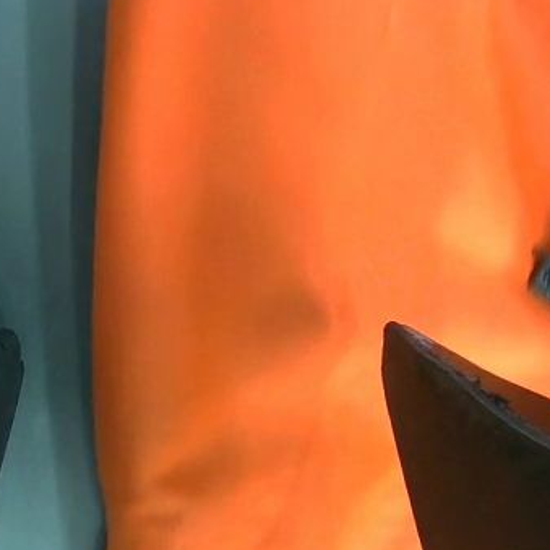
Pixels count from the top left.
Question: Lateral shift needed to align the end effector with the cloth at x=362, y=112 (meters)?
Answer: 0.040 m to the right

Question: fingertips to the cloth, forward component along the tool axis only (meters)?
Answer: 0.045 m

